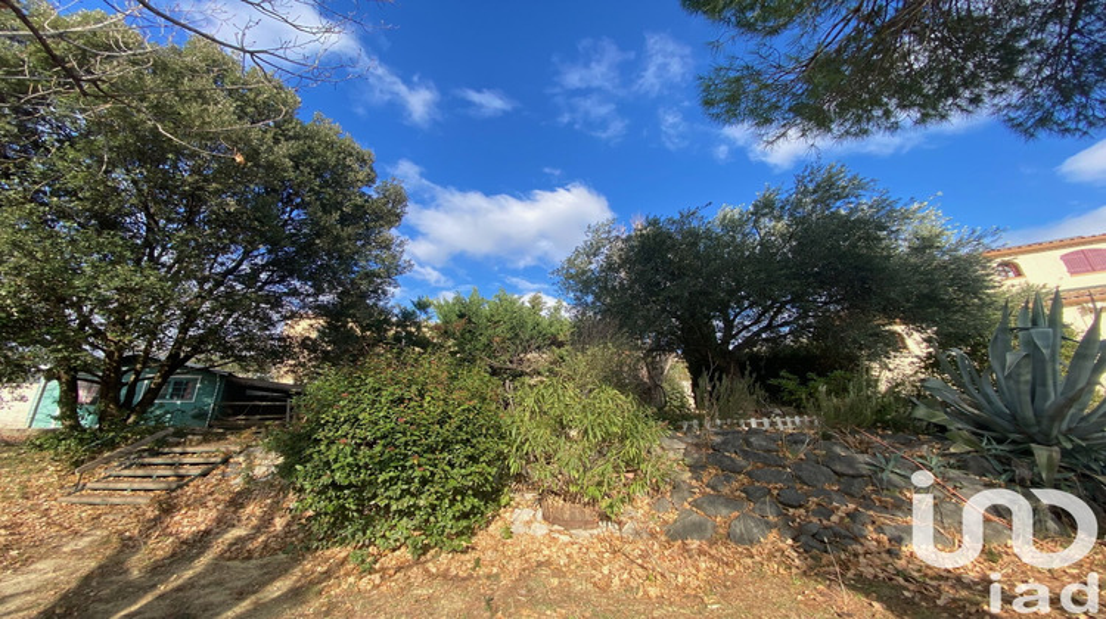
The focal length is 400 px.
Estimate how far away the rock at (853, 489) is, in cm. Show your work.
Opposite edges: (838, 484), (870, 486)
Real size ≈ 31.1 cm
Size in the image = √((870 - 838)² + (486 - 484)²) = 32 px
Depth = focal length · real size / size in the image = 400 · 31.1 / 32 = 388.8 cm
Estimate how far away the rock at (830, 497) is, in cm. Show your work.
Opposite edges: (810, 491), (849, 502)
Real size ≈ 38.4 cm
Size in the image = √((849 - 810)² + (502 - 491)²) = 41 px
Depth = focal length · real size / size in the image = 400 · 38.4 / 41 = 374.6 cm
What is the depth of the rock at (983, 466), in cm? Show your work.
Opposite edges: (962, 457), (998, 476)
Real size ≈ 37.6 cm
Size in the image = √((998 - 962)² + (476 - 457)²) = 41 px
Depth = focal length · real size / size in the image = 400 · 37.6 / 41 = 366.8 cm
